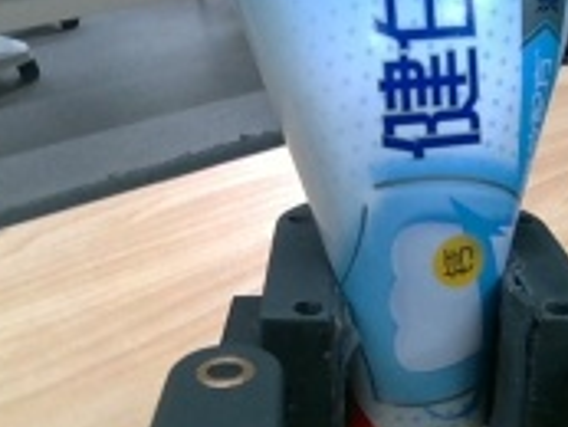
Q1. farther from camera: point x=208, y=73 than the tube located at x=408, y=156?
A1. yes

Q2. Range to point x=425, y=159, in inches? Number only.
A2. 3.1

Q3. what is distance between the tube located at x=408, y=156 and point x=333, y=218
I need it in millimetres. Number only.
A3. 12

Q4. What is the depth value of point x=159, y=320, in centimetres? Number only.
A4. 34.0

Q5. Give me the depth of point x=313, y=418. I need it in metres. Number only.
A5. 0.080

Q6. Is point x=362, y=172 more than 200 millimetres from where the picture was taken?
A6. no

